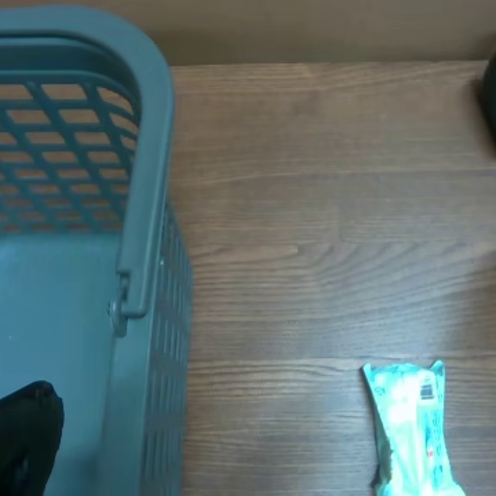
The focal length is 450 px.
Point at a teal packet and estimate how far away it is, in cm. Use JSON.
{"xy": [405, 386], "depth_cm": 42.5}
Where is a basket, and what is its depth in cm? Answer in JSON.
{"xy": [24, 263], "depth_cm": 48.0}
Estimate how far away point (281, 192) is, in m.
0.518
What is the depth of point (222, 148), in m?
0.538
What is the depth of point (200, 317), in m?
0.469
